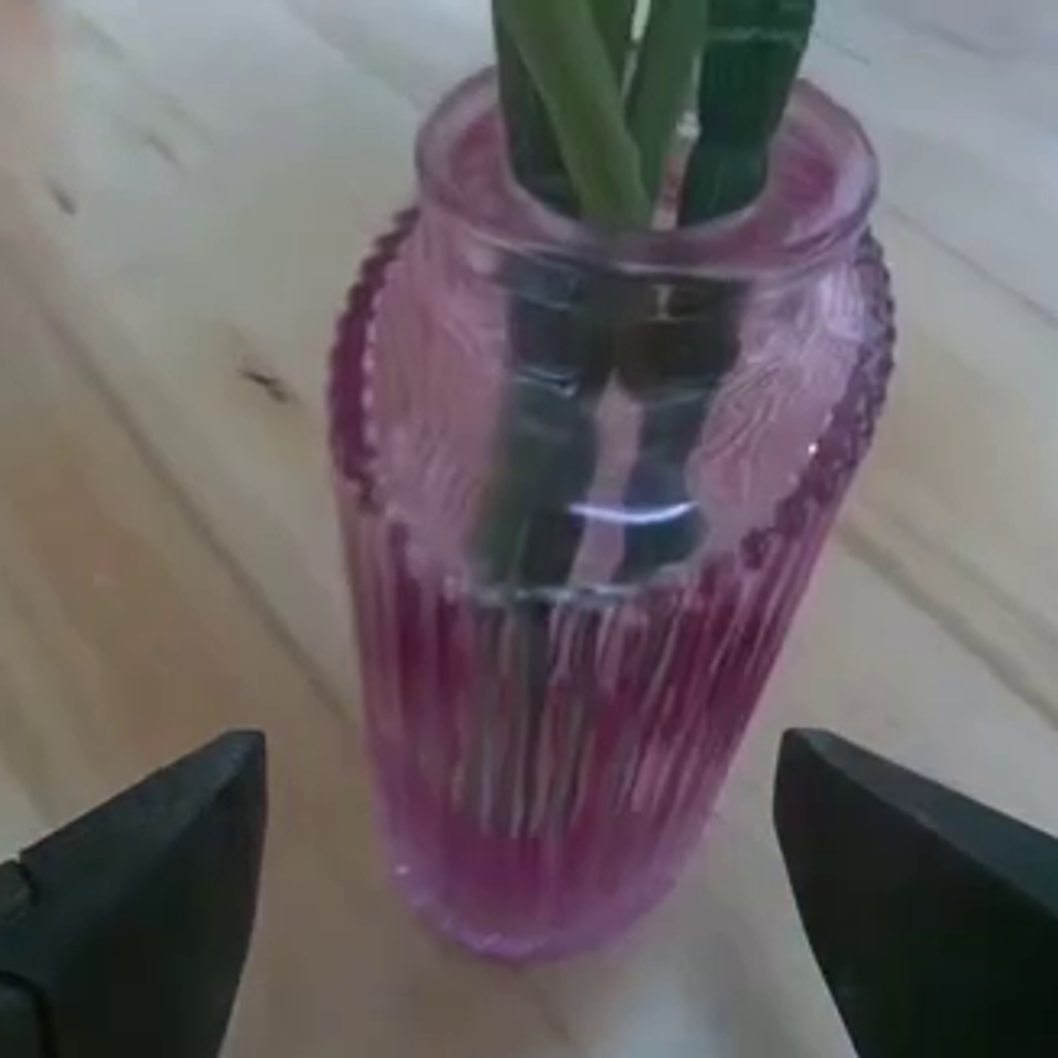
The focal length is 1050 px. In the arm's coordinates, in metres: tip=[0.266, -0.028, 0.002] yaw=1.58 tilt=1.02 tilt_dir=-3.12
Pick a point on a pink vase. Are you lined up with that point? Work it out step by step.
Pink vase: pixel (616, 516)
Spot straight below the gripper: (524, 765)
Error right in the picture: about 0.004 m
Error up in the picture: about -0.003 m
Picture right, in the arm's axes = (cos(yaw), sin(yaw)) = (cos(1.58), sin(1.58)) = (-0.009, 1.000)
Picture up, in the arm's axes = (-sin(yaw), cos(yaw)) = (-1.000, -0.009)
Move = error right * picture right + error up * picture up = 0.004 * (-0.009, 1.000) + (-0.003) * (-1.000, -0.009) = (0.003, 0.004) m
Goal = tip + move = (0.266, -0.028) + (0.003, 0.004) = (0.269, -0.024) m
Distance to move = sqrt(0.003^2 + 0.004^2) = 0.005 m
Lined up (within 0.02 m)? 0.005 < 0.02, so yes
